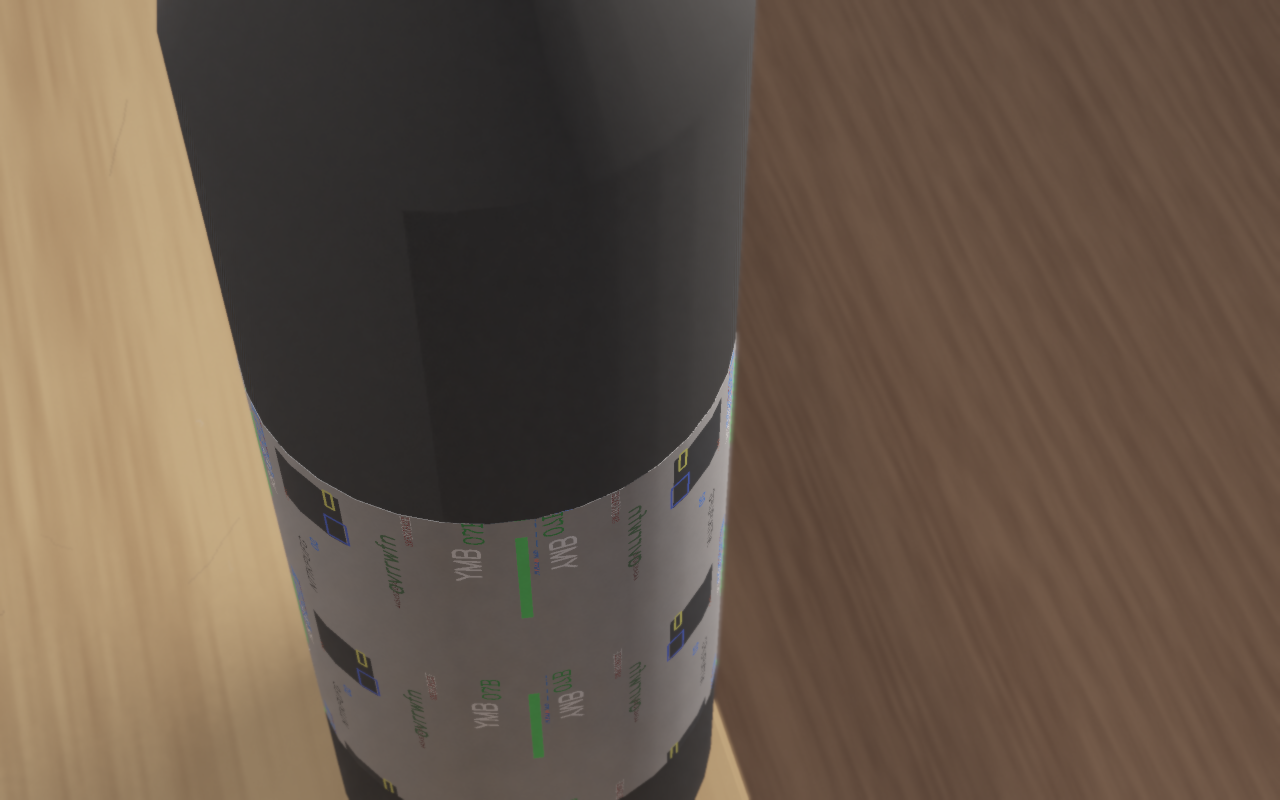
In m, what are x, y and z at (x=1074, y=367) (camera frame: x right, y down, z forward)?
(0.322, -0.024, 1.584)

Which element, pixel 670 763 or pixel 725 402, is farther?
pixel 670 763

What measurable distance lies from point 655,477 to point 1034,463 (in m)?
1.206

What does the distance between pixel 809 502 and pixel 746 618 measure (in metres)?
0.106

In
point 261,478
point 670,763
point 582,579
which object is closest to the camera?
point 582,579

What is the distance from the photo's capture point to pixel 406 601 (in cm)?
37.5

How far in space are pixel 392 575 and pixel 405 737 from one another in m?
0.063

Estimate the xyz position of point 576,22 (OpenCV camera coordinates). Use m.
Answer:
(-0.008, -0.050, 0.282)

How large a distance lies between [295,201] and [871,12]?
5.119 ft

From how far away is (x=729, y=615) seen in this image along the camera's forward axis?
145.8cm

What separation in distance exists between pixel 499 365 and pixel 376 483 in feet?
0.136

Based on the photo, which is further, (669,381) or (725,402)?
(725,402)

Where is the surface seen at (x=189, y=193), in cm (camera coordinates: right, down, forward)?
(-12.6, -5.8, 60.0)

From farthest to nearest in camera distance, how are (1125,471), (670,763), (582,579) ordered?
(1125,471) > (670,763) > (582,579)

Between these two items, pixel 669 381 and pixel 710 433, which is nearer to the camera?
pixel 669 381

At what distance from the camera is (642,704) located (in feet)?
1.381

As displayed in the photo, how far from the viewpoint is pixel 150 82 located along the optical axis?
62.6 cm

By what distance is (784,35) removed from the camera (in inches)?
70.47

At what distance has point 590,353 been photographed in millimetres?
321

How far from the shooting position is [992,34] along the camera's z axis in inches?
70.50

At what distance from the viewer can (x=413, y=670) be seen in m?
0.395

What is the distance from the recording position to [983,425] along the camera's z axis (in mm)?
1552

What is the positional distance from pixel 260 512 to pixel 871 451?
3.396 feet
